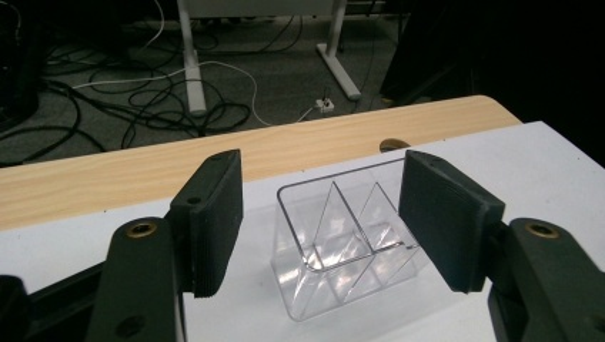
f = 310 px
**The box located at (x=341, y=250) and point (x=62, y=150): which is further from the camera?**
Point (x=62, y=150)

